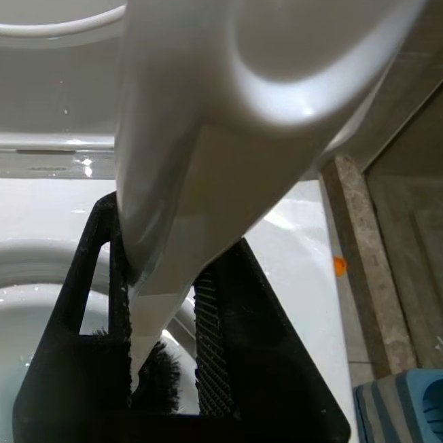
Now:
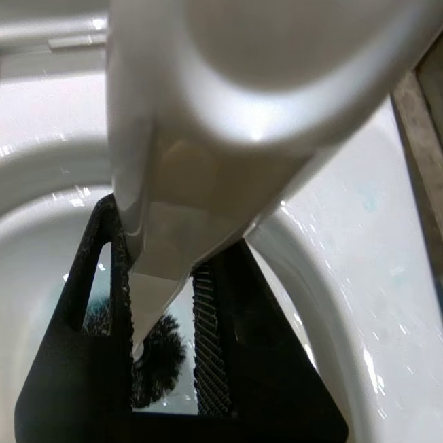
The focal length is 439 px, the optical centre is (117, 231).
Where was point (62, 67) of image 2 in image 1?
[24, 172]
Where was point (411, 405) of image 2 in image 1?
out of view
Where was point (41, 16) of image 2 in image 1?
[6, 130]
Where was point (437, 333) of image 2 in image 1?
out of view
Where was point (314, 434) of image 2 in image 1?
on the gripper
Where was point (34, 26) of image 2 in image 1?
out of view
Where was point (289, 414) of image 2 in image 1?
on the gripper
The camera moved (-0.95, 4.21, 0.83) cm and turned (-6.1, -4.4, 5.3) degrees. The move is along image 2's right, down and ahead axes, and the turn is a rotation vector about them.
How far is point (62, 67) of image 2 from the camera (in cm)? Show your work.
Same point in image 1: (24, 172)
Lens distortion: small
Without the rotation = (24, 172) rotated by (6.1, 4.4, -5.3) degrees = (50, 132)
Disparity in y = 132 − 67 = 65 px
Pixels from centre = 132 − 231 = -99 px
Depth = (focal length × move down − pixels from centre × move ahead) / disparity = (439 × 4.21 − (-99) × 0.83) / 65 = (1848.19 − (-82.17)) / 65 = 1930.36 / 65 = 29.7 cm
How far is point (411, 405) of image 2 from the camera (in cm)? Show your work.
Same point in image 1: out of view, so can't triangulate
Depth by eye ≈ 22.1 cm
